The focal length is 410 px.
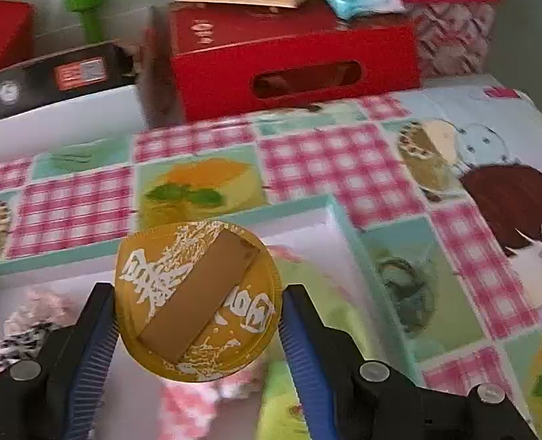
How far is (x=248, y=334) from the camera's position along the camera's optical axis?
4.44 inches

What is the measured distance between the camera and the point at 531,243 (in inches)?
11.38

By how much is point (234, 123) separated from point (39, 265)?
24.2 cm

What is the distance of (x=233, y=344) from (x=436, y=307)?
0.205 meters

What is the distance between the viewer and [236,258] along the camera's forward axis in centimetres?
11.9

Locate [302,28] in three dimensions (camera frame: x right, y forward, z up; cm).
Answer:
(4.9, 49.0, 24.6)

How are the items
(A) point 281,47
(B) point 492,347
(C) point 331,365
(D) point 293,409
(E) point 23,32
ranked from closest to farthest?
1. (C) point 331,365
2. (D) point 293,409
3. (B) point 492,347
4. (A) point 281,47
5. (E) point 23,32

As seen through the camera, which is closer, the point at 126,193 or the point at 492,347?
the point at 492,347

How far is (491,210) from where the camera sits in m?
0.319

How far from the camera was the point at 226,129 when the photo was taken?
413 mm

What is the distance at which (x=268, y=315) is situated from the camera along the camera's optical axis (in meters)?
0.116

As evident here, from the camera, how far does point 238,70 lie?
18.88 inches

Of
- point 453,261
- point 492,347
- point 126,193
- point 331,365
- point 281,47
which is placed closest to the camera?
point 331,365

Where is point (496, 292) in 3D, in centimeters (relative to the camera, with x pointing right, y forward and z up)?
(16.9, 26.9, -5.5)

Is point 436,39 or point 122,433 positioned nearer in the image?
point 122,433

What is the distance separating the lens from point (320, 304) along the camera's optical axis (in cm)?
23.3

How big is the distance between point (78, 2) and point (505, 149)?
0.650 m

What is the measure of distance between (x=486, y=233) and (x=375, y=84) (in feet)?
0.952

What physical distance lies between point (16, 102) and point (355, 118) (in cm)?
39.5

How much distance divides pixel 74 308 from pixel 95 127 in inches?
10.34

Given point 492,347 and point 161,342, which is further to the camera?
point 492,347

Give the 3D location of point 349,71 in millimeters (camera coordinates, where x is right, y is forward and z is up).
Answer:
(108, 507, 191)

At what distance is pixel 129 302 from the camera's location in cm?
10.9
